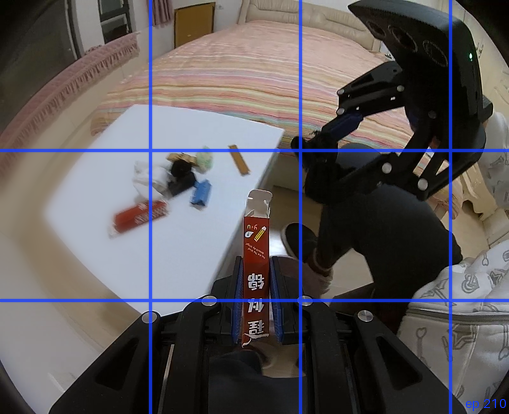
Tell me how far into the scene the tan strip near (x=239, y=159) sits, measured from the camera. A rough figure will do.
Approximately 28 cm

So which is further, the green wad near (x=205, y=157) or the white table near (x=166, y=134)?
The white table

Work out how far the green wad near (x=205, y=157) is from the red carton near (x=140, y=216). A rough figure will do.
Approximately 12 cm

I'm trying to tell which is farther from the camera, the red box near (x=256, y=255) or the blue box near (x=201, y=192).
The blue box

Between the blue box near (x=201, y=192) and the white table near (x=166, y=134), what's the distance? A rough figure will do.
Approximately 17 cm

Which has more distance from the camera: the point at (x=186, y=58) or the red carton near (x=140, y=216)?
The point at (x=186, y=58)

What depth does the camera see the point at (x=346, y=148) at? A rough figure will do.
Approximately 31 cm

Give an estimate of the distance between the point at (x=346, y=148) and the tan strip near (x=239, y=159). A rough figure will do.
Approximately 19 cm

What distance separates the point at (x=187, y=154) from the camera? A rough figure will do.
Approximately 28 cm

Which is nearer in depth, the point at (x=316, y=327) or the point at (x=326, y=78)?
The point at (x=316, y=327)

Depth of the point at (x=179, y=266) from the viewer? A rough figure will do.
Approximately 20 cm

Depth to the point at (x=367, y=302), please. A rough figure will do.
Approximately 35 cm

